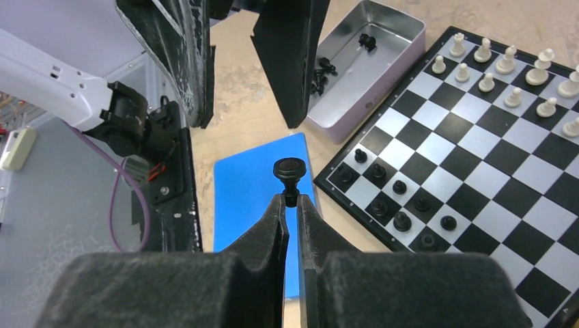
> distance from camera to the spot at pixel column 113, row 40?
638 mm
> Which of the spot at pixel column 353, row 59 or the spot at pixel column 455, row 37 is the shorter distance from the camera?
The spot at pixel column 455, row 37
> Taking depth into account, what's the distance between the spot at pixel column 300, row 207 and the spot at pixel column 353, row 59?
393 mm
> Give me the depth of the spot at pixel column 300, row 207.
121 mm
> Is the distance from the camera to the spot at pixel column 300, row 59 greater than the distance to the spot at pixel column 564, row 138?
No
> From the camera's point of view, is the spot at pixel column 379, row 102 more than 800 mm away?
No
> How far is the spot at pixel column 300, row 59 located from the spot at pixel column 379, row 102?
283 mm
